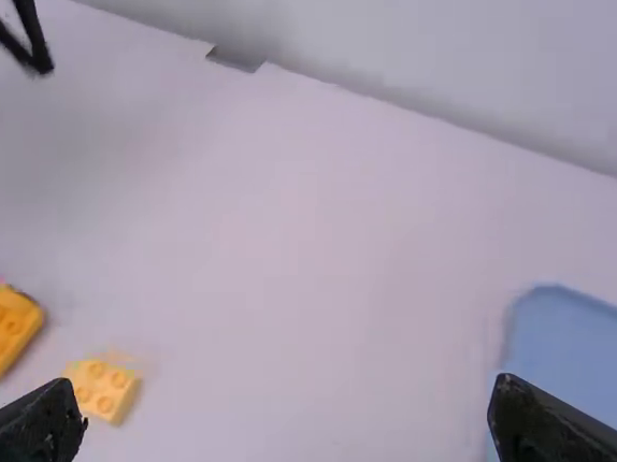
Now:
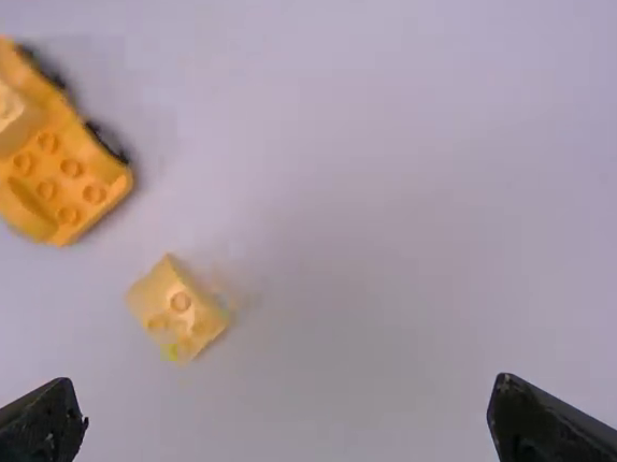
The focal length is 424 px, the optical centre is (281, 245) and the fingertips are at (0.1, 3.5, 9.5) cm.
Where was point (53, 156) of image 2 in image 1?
out of view
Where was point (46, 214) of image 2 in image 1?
out of view
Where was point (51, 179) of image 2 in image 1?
out of view
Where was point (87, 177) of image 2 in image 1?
[6, 319]
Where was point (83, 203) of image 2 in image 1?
[6, 337]
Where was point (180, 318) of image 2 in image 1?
[100, 381]
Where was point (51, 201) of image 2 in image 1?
out of view
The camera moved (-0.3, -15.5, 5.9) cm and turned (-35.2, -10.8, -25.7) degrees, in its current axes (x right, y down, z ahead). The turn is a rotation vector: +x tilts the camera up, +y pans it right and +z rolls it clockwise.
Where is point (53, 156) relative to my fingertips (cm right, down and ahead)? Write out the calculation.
Same point in image 1: out of view, so can't triangulate
Depth by eye: about 19.4 cm
Right of the camera: about -10.6 cm
Down from the camera: about -4.1 cm
Offset = (right, down, depth) - fingertips = (-10.6, -4.1, 19.4) - (0.1, 3.5, 9.5) = (-10.7, -7.6, 9.9) cm
Would closing now pinch that exact spot? no
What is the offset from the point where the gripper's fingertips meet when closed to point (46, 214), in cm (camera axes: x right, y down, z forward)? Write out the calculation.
Same point in image 1: out of view, so can't triangulate
Depth by eye: about 19.3 cm
Right of the camera = (x - centre x) * depth / focal length = (46 - 281) * 19.3 / 424 = -10.7 cm
Down from the camera = (y - centre y) * depth / focal length = (214 - 245) * 19.3 / 424 = -1.4 cm
Offset = (right, down, depth) - fingertips = (-10.7, -1.4, 19.3) - (0.1, 3.5, 9.5) = (-10.8, -4.9, 9.8) cm
Would closing now pinch that exact spot? no
